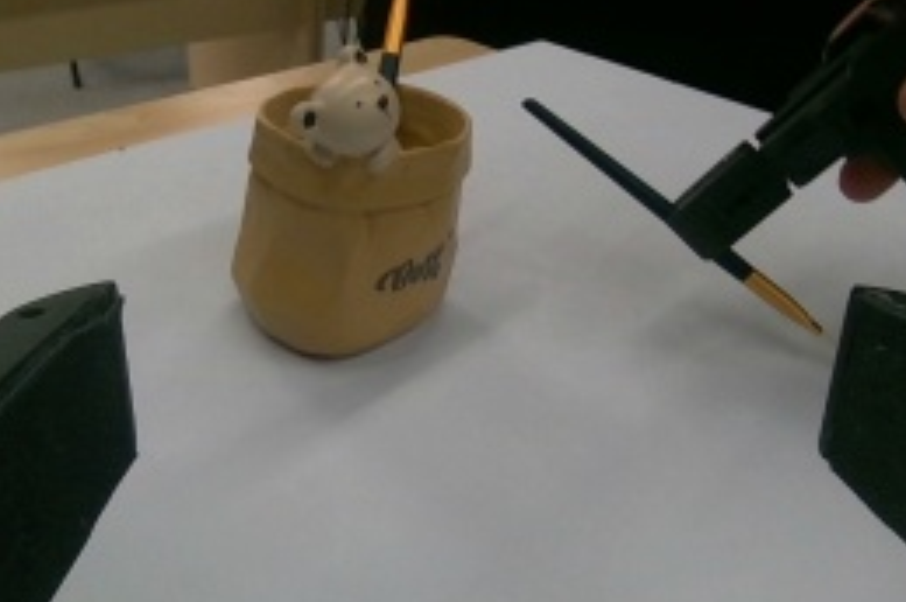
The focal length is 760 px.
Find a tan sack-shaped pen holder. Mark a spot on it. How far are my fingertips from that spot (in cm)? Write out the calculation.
Where the fingertips would meet: at (466, 321), depth ~ 11.2 cm
Tan sack-shaped pen holder: at (344, 250), depth ~ 24.8 cm
Ahead = object depth - fingertip depth = 24.8 - 11.2 = 13.6 cm
Right of the fingertips ~ -2.8 cm
Down from the fingertips ~ -2.1 cm
Distance = sqrt(ahead**2 + right**2 + down**2) = sqrt(13.6**2 + (-2.8)**2 + (-2.1)**2) = 14.0 cm
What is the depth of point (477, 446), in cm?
24.6
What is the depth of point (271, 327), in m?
0.270
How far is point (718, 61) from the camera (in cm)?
112.9
